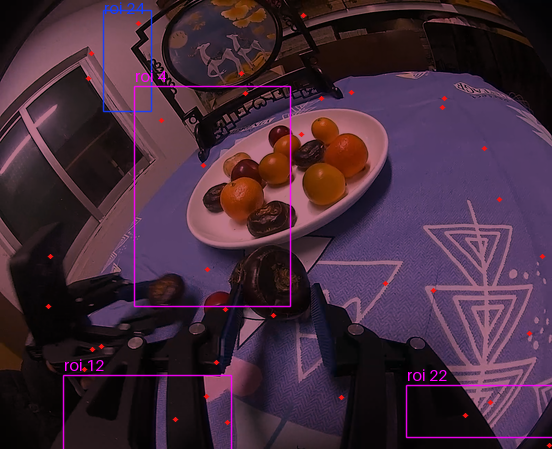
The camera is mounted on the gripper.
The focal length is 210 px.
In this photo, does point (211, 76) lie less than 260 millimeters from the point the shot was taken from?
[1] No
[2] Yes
1
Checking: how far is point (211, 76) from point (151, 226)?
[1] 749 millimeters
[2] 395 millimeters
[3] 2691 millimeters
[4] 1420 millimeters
2
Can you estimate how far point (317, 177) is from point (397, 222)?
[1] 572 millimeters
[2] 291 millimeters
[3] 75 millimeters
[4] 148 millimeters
3
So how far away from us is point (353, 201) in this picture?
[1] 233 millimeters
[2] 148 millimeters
2
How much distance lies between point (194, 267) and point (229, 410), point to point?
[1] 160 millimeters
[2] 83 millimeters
1
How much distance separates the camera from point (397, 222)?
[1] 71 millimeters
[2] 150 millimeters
2
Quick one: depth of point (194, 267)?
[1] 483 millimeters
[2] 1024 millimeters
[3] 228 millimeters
3
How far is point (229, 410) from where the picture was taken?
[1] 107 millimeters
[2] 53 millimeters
1
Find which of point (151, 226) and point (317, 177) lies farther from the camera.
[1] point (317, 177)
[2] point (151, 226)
2
